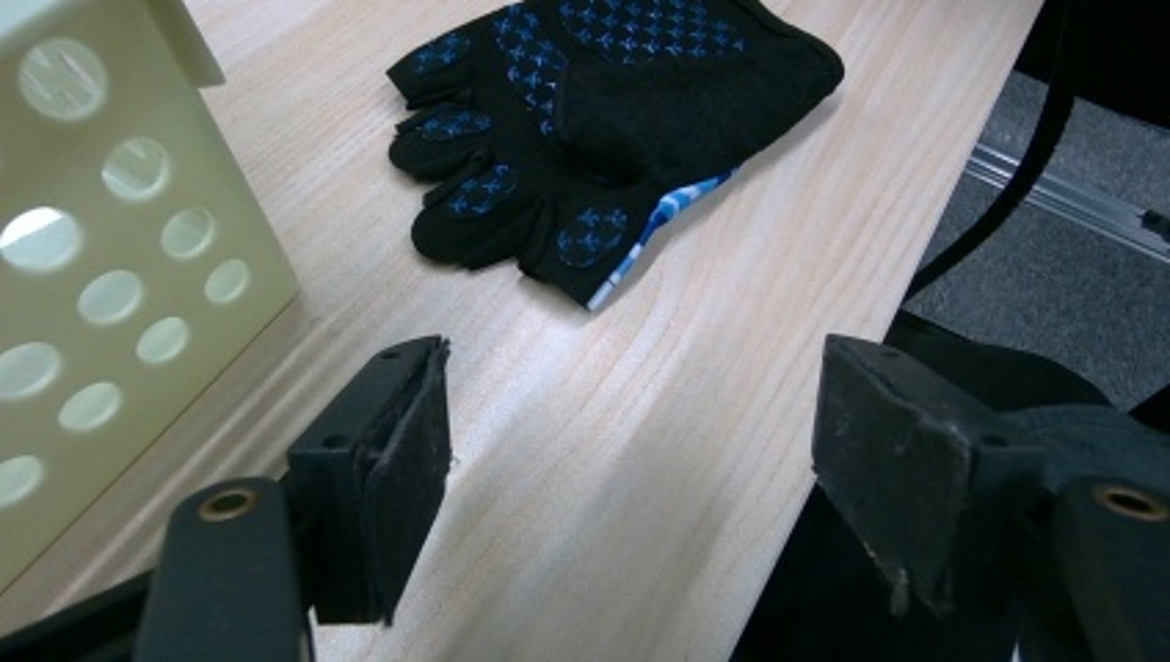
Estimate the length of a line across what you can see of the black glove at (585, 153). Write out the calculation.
True span ≈ 9.7 cm
Opposite edges: (390, 153), (757, 153)
Apparent span = 757 - 390 = 367 px
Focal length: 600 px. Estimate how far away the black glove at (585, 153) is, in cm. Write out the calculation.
Distance = focal length * true span / apparent span = 600 * 9.7 / 367 = 15.9 cm
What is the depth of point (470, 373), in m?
0.13
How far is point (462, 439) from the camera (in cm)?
12.4
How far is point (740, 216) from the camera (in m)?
0.16
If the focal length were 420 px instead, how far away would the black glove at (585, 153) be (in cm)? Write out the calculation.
Distance = focal length * true span / apparent span = 420 * 9.7 / 367 = 11.1 cm
